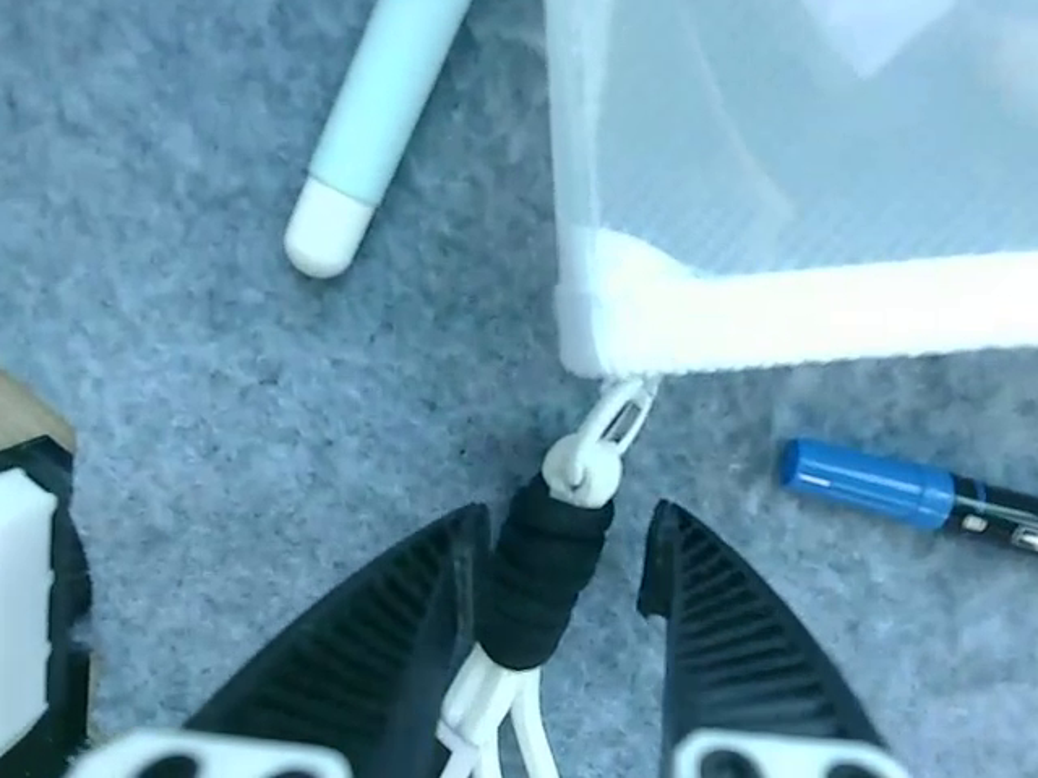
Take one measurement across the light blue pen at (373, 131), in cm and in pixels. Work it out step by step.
Real span ≈ 1.2 cm
Endpoints: (331, 113), (406, 146)
Span in pixels = √((406 − 331)² + (146 − 113)²) = 82 px
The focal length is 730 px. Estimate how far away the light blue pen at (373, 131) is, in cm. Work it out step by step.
Depth = focal length × real span ÷ span in pixels = 730 × 1.2 ÷ 82 = 10.7 cm
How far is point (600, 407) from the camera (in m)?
0.119
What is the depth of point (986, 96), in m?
0.113
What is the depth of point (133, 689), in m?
0.148
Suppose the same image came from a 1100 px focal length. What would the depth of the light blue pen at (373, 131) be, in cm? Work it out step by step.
Depth = focal length × real span ÷ span in pixels = 1100 × 1.2 ÷ 82 = 16.1 cm
